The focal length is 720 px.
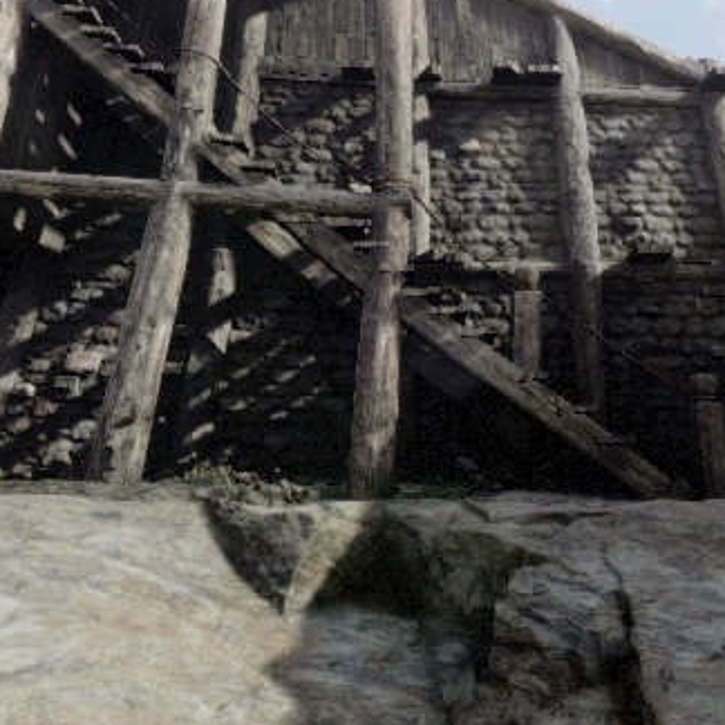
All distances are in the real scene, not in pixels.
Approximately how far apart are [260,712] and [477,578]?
1.67 m

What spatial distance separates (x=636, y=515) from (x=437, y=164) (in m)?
6.47

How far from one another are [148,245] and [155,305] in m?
0.67

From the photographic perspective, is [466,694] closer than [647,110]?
Yes

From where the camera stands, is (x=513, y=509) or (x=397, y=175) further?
(x=397, y=175)

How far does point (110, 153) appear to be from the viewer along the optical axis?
10.5 m

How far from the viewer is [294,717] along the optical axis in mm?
4209

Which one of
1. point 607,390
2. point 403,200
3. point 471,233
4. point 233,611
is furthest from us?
point 471,233

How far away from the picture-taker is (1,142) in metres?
8.63

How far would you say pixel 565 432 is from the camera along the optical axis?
7.12 m

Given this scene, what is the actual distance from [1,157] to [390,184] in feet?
14.8

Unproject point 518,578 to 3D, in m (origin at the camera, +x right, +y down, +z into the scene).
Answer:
(1.06, 1.38, 4.93)

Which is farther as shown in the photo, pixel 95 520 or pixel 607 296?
pixel 607 296

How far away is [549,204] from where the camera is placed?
9.90 meters

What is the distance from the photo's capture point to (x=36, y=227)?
954 cm

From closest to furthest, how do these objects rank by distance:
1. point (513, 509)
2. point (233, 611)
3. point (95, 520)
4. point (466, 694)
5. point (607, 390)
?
1. point (466, 694)
2. point (233, 611)
3. point (95, 520)
4. point (513, 509)
5. point (607, 390)

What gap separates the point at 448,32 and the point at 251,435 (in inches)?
263

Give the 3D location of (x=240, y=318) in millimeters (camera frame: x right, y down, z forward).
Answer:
(-1535, -653, 9876)

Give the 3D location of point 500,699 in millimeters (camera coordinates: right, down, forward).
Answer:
(850, 1922, 4529)

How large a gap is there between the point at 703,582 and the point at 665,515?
0.80m

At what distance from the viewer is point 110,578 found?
481 centimetres

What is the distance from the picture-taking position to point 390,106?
7.93 metres

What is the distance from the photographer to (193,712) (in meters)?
4.02
